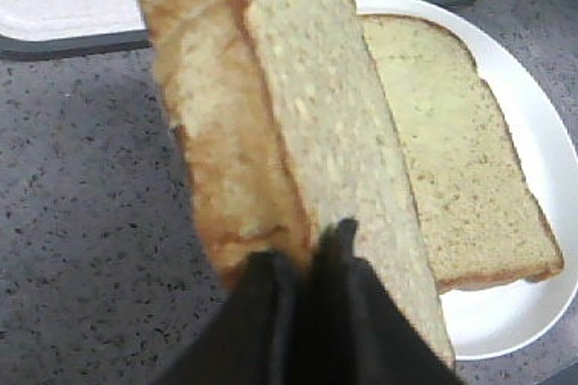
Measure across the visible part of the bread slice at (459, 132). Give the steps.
Physical size ≈ 13.6 cm
Edges: (428, 22), (503, 282)
Size in pixels = √((503 − 428)² + (282 − 22)²) = 271 px
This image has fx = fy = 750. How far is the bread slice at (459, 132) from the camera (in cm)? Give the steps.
Distance = focal length × physical size / size in pixels = 750 × 13.6 / 271 = 37.6 cm
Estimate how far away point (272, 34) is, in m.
0.12
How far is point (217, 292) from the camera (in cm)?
30.2
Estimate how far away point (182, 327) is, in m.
0.29
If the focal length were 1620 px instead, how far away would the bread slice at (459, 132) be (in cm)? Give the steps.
Distance = focal length × physical size / size in pixels = 1620 × 13.6 / 271 = 81.3 cm
